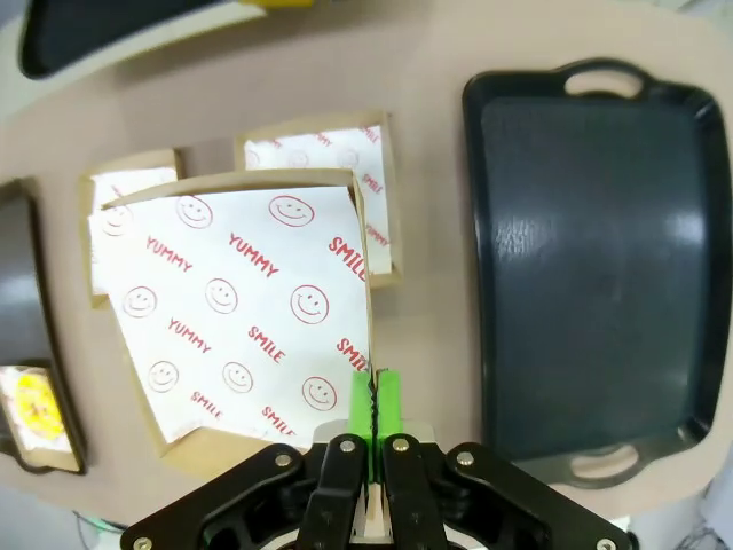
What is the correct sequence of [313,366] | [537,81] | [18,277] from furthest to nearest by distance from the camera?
[18,277] → [537,81] → [313,366]

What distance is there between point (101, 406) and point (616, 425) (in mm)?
596

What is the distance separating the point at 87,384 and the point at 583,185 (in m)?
0.59

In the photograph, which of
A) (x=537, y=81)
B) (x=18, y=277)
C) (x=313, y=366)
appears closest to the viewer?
(x=313, y=366)

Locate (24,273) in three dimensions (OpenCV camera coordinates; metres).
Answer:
(-0.438, -0.015, 0.401)

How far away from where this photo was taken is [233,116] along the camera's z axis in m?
0.36

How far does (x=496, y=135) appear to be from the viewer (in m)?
0.34

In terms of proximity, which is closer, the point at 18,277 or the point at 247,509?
the point at 247,509

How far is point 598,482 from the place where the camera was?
0.35 m

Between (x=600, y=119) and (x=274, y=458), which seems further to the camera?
(x=600, y=119)

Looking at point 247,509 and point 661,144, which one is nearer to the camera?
point 247,509

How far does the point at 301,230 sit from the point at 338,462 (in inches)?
3.28

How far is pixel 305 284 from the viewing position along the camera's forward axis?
155mm

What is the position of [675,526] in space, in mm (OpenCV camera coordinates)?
(1495, 1175, 1364)

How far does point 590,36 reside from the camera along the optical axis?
1.028 feet

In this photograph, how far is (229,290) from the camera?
0.526ft

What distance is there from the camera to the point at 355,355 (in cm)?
16.0

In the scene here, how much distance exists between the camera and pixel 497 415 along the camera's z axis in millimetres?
378

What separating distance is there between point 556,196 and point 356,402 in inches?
11.54

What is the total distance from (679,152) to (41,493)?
1.00 metres

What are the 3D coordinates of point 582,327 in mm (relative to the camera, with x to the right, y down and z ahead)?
(203, 40, 356)

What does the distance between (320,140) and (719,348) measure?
46.5 centimetres

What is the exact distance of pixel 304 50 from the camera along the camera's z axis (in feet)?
1.12
